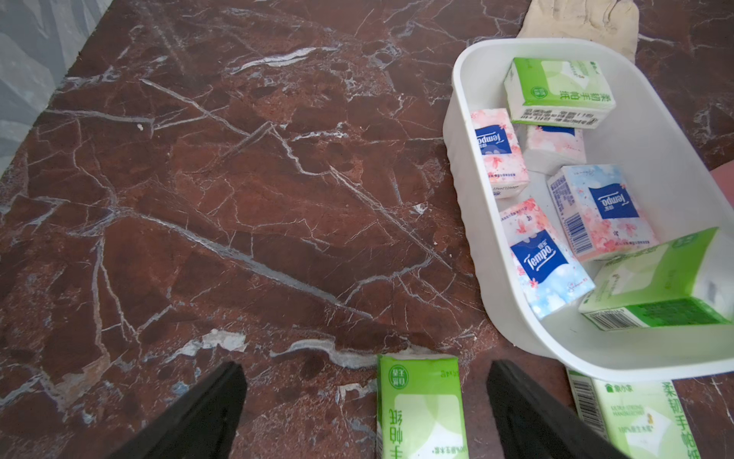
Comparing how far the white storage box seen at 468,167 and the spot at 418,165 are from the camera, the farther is the spot at 418,165.
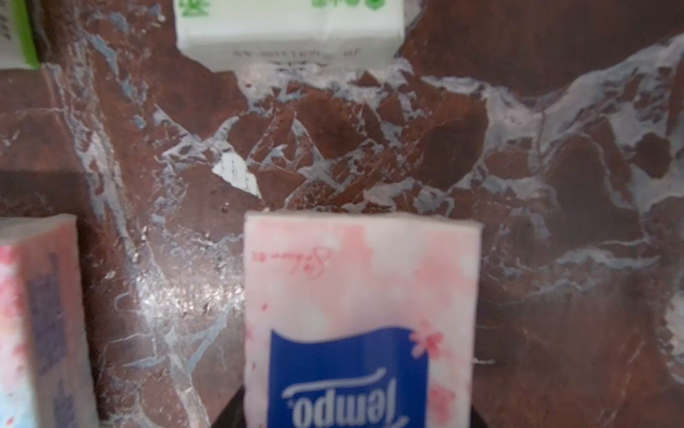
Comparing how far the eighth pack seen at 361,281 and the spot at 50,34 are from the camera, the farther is the spot at 50,34.
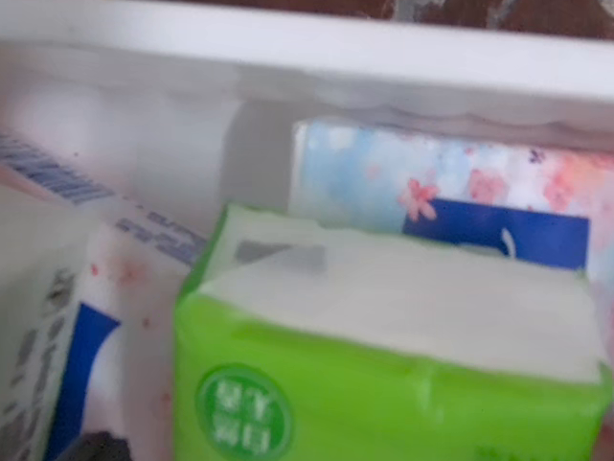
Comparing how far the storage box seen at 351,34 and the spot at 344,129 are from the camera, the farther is the spot at 344,129.
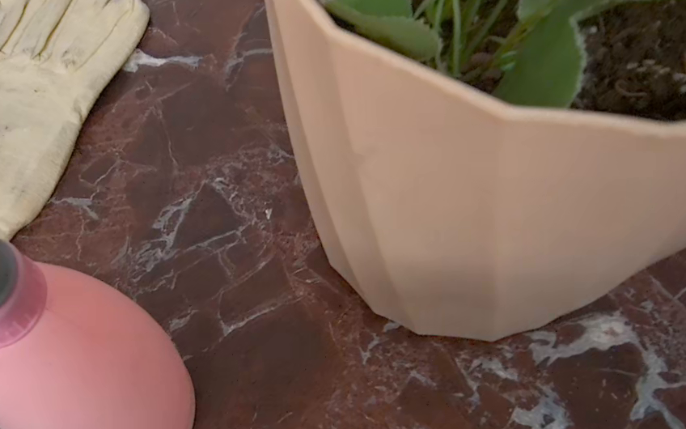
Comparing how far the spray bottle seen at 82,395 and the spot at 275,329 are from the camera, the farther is the spot at 275,329.
